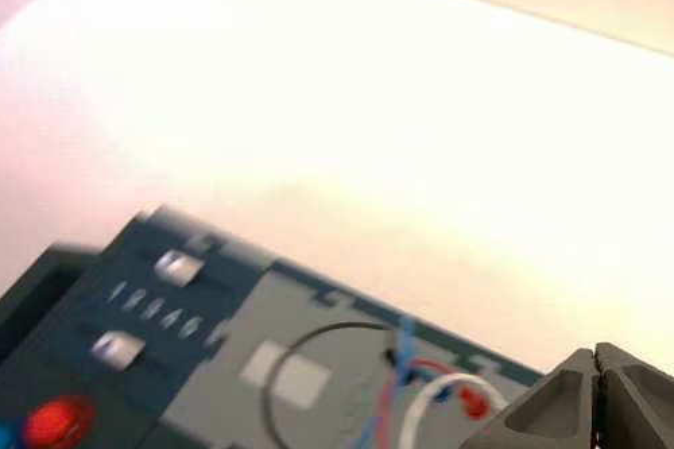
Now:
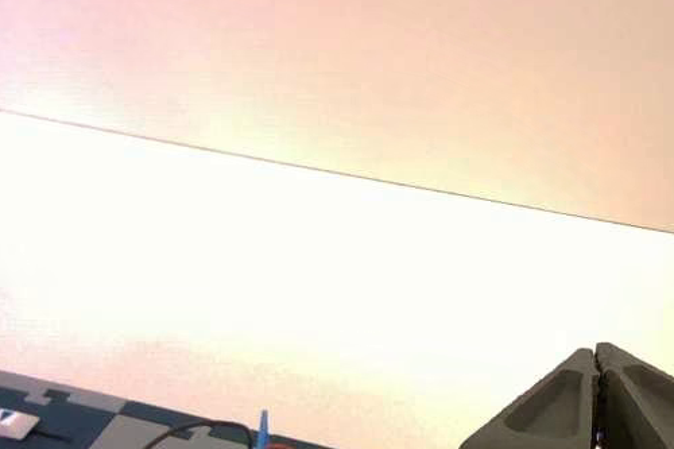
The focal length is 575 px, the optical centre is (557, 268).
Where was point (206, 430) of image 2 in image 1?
[351, 301]
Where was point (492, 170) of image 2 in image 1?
[659, 23]
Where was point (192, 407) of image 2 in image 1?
[332, 267]
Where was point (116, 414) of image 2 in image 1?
[267, 270]
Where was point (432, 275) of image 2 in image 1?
[577, 145]
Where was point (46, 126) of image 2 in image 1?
out of view
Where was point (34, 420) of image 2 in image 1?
[198, 264]
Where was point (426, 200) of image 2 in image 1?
[577, 52]
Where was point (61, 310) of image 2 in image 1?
[214, 141]
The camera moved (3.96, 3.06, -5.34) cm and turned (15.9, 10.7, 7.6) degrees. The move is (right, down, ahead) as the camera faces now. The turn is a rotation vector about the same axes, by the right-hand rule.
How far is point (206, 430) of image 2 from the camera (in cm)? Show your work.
In image 1: (351, 301)
Lens distortion: small
Corrected for the turn = (351, 301) rotated by (-15.9, -10.7, -7.6) degrees = (219, 520)
Shift in y = 520 - 430 = 90 px
Pixels from centre = 520 - 268 = 252 px
Depth = (focal length * move down - pixels from centre * move ahead) / shift = (575 * 3.06 - 252 * (-5.34)) / 90 = (1759.5 - (-1345.68)) / 90 = 3105.18 / 90 = 34.5 cm
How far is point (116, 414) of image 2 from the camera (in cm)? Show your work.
In image 1: (267, 270)
Lens distortion: small
Corrected for the turn = (267, 270) rotated by (-15.9, -10.7, -7.6) degrees = (110, 500)
Shift in y = 500 - 414 = 86 px
Pixels from centre = 500 - 268 = 232 px
Depth = (focal length * move down - pixels from centre * move ahead) / shift = (575 * 3.06 - 232 * (-5.34)) / 86 = (1759.5 - (-1238.88)) / 86 = 2998.38 / 86 = 34.9 cm
